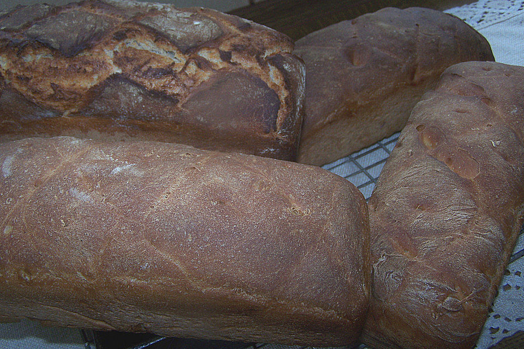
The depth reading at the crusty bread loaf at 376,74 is 542 mm.
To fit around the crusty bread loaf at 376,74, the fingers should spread 112 mm.
